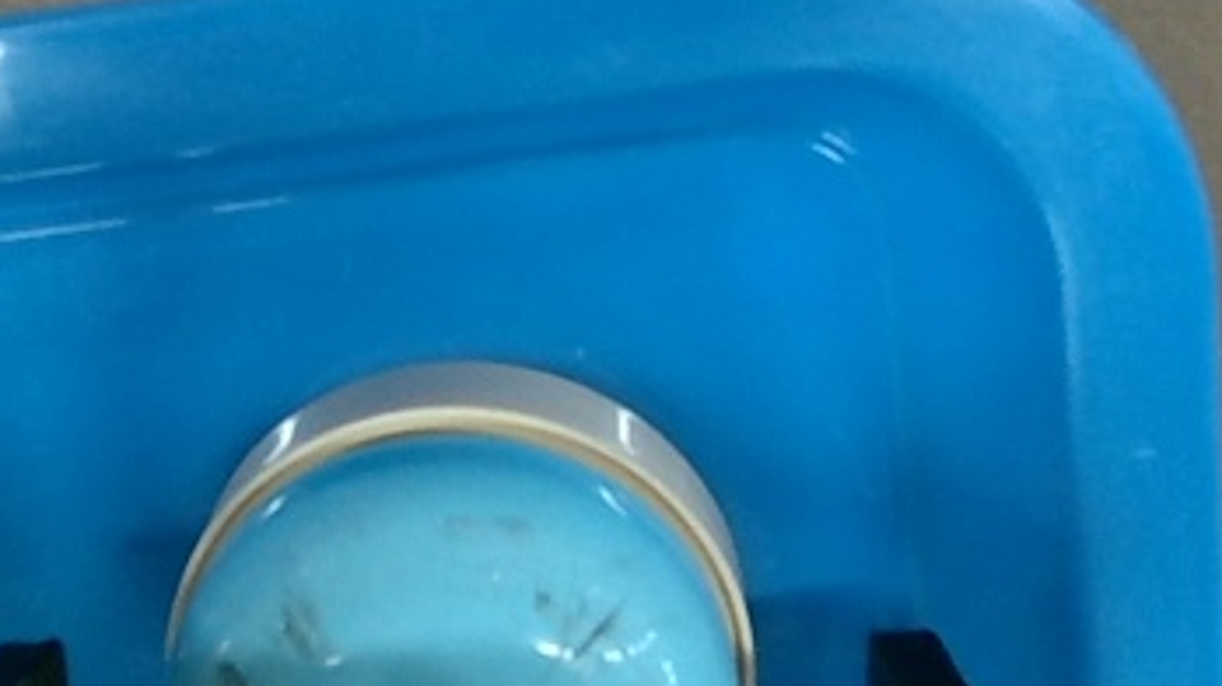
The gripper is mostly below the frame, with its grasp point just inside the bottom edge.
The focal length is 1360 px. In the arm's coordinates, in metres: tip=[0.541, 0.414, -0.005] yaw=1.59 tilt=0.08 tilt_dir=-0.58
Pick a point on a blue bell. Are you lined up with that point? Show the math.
Blue bell: pixel (460, 666)
Where the gripper would land: (468, 659)
Offset right in the image ~ 0.004 m
Offset up in the image ~ 0.021 m
Image right, in the arm's axes = (cos(yaw), sin(yaw)) = (cos(1.59), sin(1.59)) = (-0.019, 1.000)
Image up, in the arm's axes = (-sin(yaw), cos(yaw)) = (-1.000, -0.019)
Move = offset right * image right + offset up * image up = 0.004 * (-0.019, 1.000) + 0.021 * (-1.000, -0.019) = (-0.021, 0.004) m
Target = tip + move = (0.541, 0.414) + (-0.021, 0.004) = (0.520, 0.418) m
Length of the move = sqrt((-0.021)**2 + 0.004**2) = 0.021 m
Lined up (within 0.02 m)? 0.021 >= 0.02, so no
